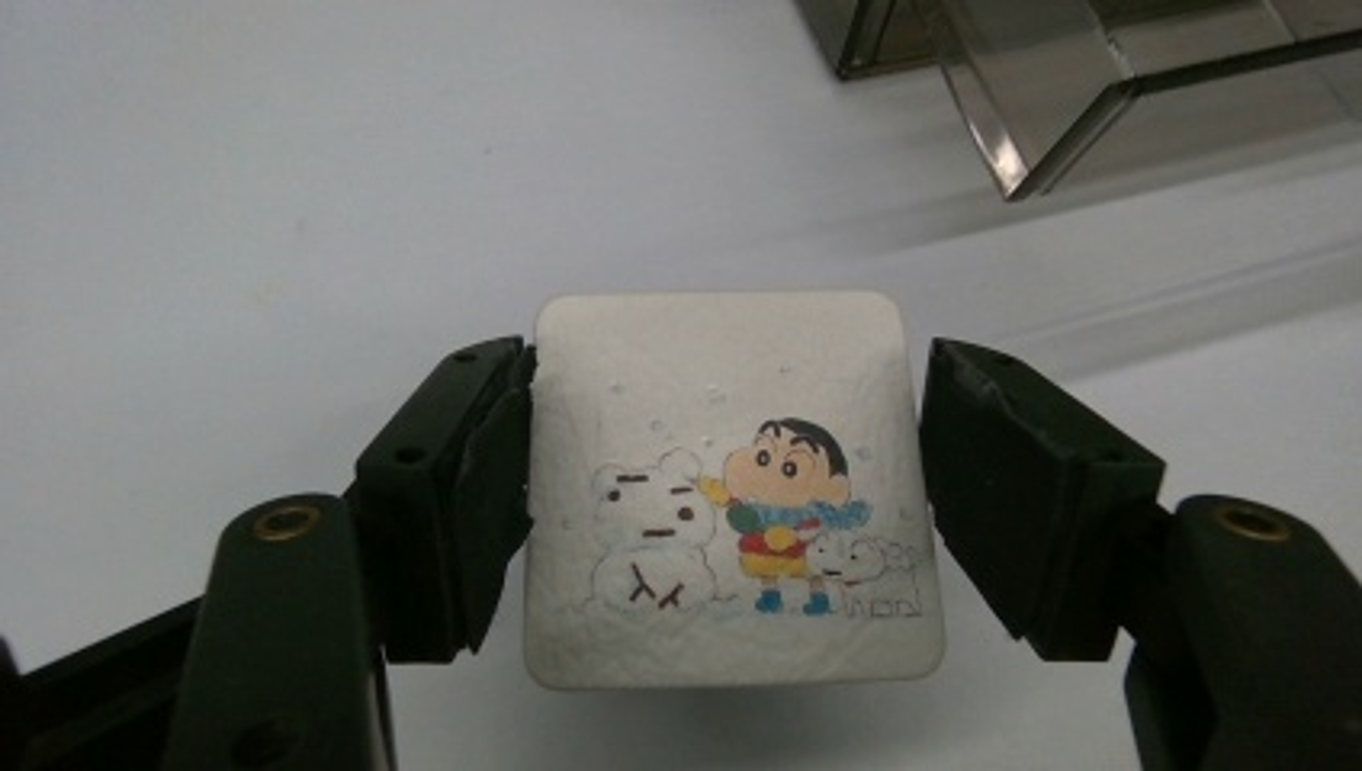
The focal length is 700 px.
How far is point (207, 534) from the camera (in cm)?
13.5
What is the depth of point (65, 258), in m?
0.16
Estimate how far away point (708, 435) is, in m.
0.09
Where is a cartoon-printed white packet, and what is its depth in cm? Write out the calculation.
Pixel: (730, 567)
Opposite edges: (531, 489), (923, 489)
Size in pixels = 923 - 531 = 392 px
Physical size ≈ 5.1 cm
Distance = focal length * physical size / size in pixels = 700 * 5.1 / 392 = 9.1 cm
